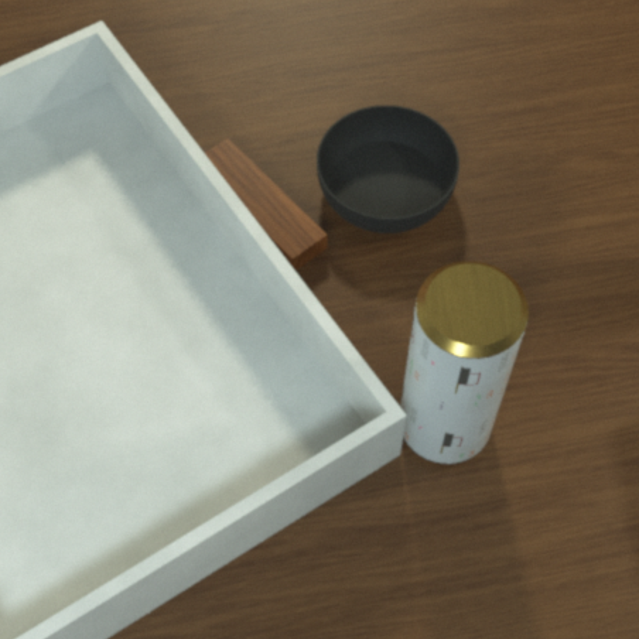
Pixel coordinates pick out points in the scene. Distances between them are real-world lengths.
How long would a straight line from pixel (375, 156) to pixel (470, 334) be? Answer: 24.9 cm
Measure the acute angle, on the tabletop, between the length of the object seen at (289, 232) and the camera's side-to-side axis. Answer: 50 degrees
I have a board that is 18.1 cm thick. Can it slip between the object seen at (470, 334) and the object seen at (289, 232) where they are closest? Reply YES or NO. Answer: NO
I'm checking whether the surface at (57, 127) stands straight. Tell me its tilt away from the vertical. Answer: 90 degrees
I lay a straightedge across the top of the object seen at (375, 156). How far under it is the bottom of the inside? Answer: 2.5 cm
